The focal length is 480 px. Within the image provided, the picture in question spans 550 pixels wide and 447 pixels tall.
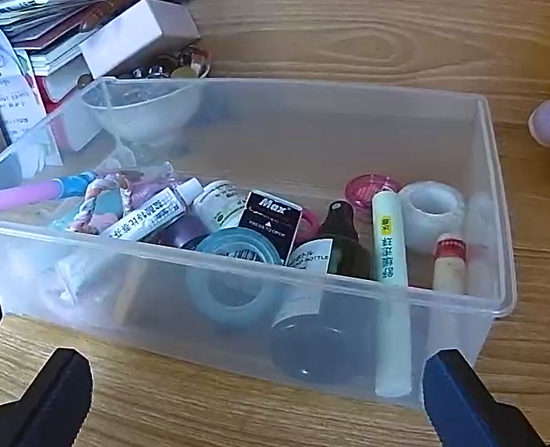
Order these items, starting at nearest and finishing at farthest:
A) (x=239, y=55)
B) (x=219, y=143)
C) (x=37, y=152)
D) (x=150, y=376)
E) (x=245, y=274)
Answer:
(x=245, y=274) < (x=150, y=376) < (x=37, y=152) < (x=219, y=143) < (x=239, y=55)

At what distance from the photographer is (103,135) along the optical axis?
327mm

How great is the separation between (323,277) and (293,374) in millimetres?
63

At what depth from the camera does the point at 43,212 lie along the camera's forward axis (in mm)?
244

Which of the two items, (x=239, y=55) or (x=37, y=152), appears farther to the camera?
(x=239, y=55)

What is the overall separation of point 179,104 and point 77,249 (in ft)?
0.525

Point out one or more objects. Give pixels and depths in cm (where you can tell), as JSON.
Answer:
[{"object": "teal tape roll", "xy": [235, 249]}, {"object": "black Max box", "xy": [272, 214], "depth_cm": 22.2}, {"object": "yellow-green stick", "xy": [388, 237], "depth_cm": 22.9}, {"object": "clear plastic bin", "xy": [491, 198]}]

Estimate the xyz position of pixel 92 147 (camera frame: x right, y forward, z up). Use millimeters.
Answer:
(-126, 316, 53)

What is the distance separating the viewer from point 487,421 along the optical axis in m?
0.080

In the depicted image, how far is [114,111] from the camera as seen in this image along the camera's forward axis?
1.085ft

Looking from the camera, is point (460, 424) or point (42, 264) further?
point (42, 264)

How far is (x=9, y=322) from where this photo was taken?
9.60 inches

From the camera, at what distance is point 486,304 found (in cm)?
13.6

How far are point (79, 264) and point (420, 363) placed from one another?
137 millimetres

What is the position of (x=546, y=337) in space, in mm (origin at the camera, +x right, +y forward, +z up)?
(133, 205, -55)

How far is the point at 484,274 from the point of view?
0.555ft

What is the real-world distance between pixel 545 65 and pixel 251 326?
0.318 m

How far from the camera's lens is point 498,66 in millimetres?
342
